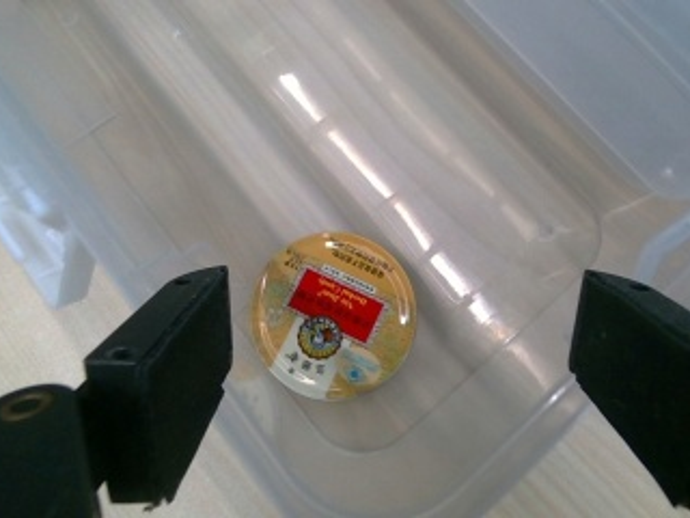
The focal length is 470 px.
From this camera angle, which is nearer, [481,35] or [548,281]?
[548,281]

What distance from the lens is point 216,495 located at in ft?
0.67

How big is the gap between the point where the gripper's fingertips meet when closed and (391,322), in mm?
91

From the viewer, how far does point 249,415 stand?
8.33 inches

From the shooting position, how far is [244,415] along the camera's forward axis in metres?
0.21

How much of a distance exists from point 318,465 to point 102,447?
157mm

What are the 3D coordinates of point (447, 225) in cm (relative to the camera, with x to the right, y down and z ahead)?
(5.1, -1.7, 23.3)

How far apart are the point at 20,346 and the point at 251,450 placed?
0.12m

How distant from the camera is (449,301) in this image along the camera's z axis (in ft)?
0.74

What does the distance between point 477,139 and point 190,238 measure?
154mm

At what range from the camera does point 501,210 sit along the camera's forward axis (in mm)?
235

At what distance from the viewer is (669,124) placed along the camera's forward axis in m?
0.25

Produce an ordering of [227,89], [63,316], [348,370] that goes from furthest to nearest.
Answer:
[227,89]
[63,316]
[348,370]

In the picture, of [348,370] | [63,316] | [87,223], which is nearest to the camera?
[87,223]

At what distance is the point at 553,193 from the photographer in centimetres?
23.7

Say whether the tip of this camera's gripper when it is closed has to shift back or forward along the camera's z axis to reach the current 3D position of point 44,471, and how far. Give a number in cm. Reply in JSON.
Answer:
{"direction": "back", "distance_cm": 6.2}

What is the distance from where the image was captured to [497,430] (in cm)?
21.2

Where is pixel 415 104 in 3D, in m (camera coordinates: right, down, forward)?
(0.037, -0.081, 0.246)

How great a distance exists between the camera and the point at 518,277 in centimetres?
22.8

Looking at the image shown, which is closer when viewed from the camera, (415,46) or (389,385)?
(389,385)

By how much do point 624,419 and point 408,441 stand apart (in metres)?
0.14

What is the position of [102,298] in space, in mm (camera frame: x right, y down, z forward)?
(-114, 19, 222)

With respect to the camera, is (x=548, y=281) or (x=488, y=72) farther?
(x=488, y=72)

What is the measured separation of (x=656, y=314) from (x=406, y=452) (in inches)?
6.17

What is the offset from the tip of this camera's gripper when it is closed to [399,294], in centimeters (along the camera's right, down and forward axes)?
(1.3, 0.7, 9.2)

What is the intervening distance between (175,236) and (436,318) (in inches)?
5.20

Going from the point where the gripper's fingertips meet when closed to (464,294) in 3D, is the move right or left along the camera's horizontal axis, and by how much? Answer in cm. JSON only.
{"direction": "right", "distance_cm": 4.7}
